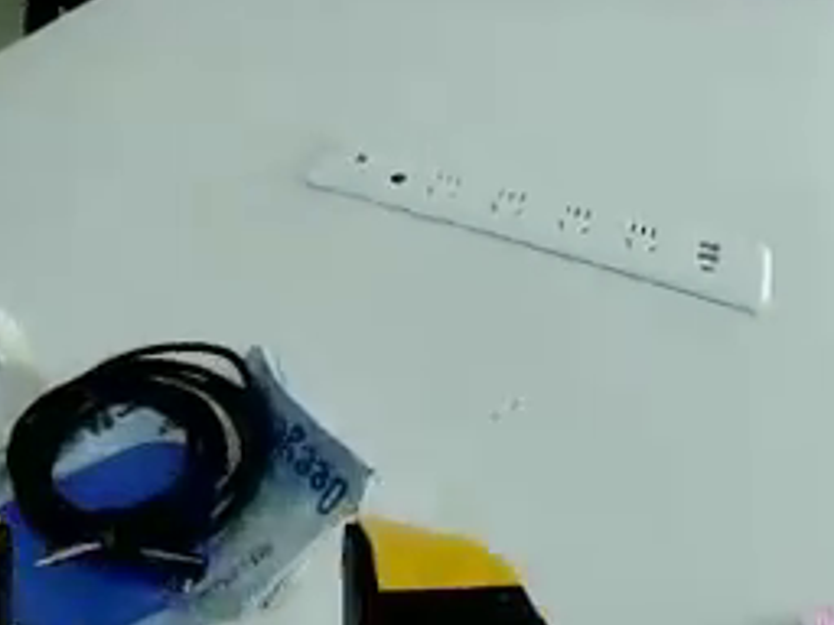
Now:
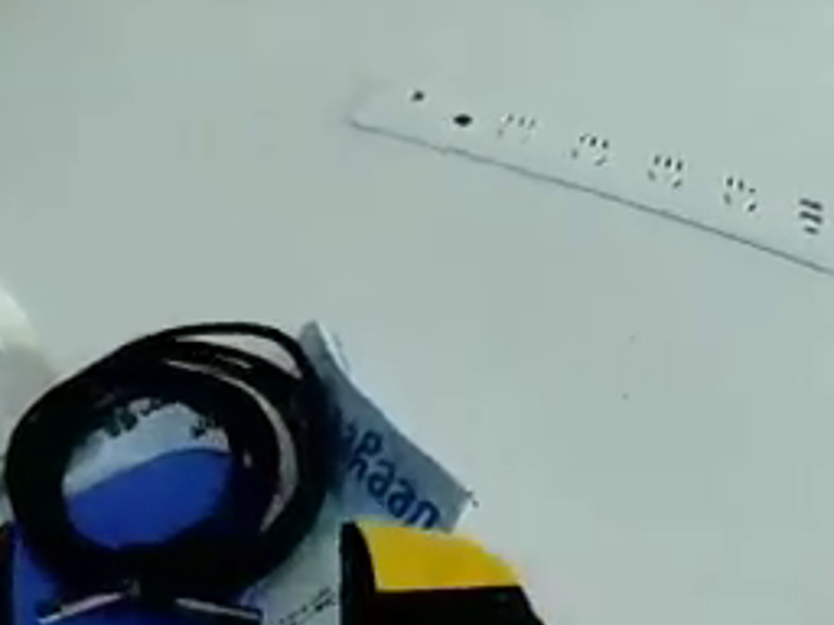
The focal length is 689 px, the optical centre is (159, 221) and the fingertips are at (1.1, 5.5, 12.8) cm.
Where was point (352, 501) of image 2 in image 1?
[283, 480]
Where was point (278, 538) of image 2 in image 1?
[224, 509]
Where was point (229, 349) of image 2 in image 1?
[190, 365]
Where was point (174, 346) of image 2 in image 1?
[145, 363]
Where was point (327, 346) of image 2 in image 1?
[268, 364]
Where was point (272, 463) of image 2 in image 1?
[220, 451]
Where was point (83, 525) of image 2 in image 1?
[68, 496]
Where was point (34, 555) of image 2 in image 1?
[28, 522]
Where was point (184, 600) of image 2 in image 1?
[147, 550]
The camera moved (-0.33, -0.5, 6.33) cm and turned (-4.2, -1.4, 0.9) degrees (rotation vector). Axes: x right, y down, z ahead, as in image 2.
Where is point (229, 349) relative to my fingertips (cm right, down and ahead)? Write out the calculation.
Same point in image 1: (190, 365)
Lens distortion: small
With the camera's turn undone = (190, 365) rotated by (4.2, 1.4, -0.9) degrees = (208, 313)
Shift in y = 313 - 349 = -36 px
Pixels from centre = 313 - 221 = 92 px
Depth = (focal length * move down - pixels from centre * move ahead) / shift = (689 * (-0.5) - 92 * 6.33) / (-36) = (-344.5 - 582.36) / (-36) = -926.86 / (-36) = 25.7 cm
Right of the camera ~ 2.7 cm
Down from the camera ~ 4.9 cm
From the fingertips = (right, down, depth) - fingertips = (2.7, 4.9, 25.7) - (1.1, 5.5, 12.8) = (1.6, -0.6, 12.9) cm
Between the fingers? no
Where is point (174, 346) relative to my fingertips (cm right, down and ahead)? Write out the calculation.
Same point in image 1: (145, 363)
Lens distortion: small
With the camera's turn undone = (145, 363) rotated by (4.2, 1.4, -0.9) degrees = (164, 311)
Shift in y = 311 - 346 = -35 px
Pixels from centre = 311 - 221 = 90 px
Depth = (focal length * move down - pixels from centre * move ahead) / shift = (689 * (-0.5) - 90 * 6.33) / (-35) = (-344.5 - 569.7) / (-35) = -914.2 / (-35) = 26.1 cm
Right of the camera = (x - centre x) * depth / focal length = (174 - 159) * 26.1 / 689 = 0.6 cm
Down from the camera = (y - centre y) * depth / focal length = (346 - 221) * 26.1 / 689 = 4.7 cm
From the fingertips = (right, down, depth) - fingertips = (0.6, 4.7, 26.1) - (1.1, 5.5, 12.8) = (-0.5, -0.8, 13.3) cm
Between the fingers? no
